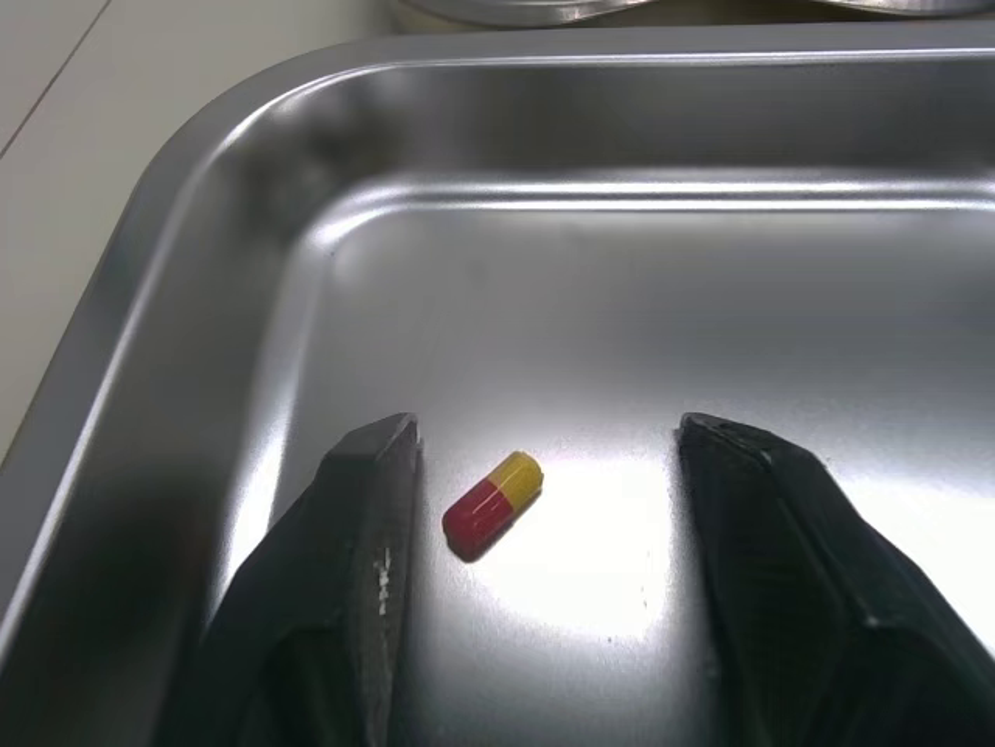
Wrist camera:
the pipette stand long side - not in the image
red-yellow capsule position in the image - (493, 503)
